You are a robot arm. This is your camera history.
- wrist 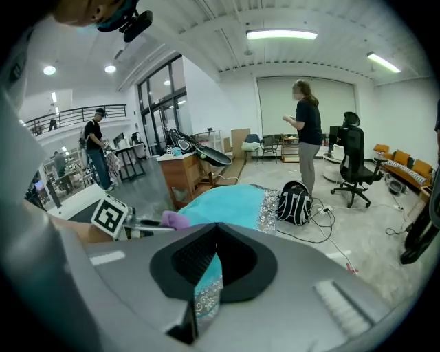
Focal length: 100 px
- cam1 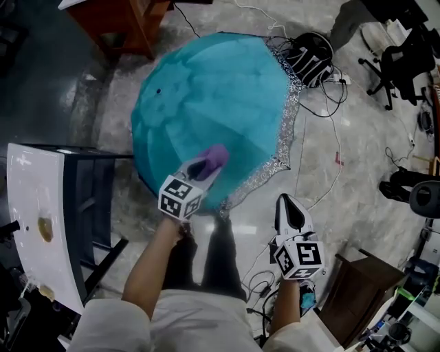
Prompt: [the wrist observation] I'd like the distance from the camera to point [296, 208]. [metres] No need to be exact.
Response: I'd estimate 0.8 m.

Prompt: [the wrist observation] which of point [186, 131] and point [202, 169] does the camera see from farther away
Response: point [186, 131]

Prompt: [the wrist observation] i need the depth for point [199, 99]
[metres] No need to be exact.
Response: Depth: 3.2 m.

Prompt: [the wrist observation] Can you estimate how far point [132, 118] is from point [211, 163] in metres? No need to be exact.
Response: The distance is about 6.5 m.

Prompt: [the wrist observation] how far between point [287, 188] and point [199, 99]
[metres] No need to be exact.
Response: It comes to 3.7 m.

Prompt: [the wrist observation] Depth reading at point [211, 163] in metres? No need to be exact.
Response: The depth is 1.2 m.

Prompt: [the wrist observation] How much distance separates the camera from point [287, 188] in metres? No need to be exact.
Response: Close to 1.0 m.

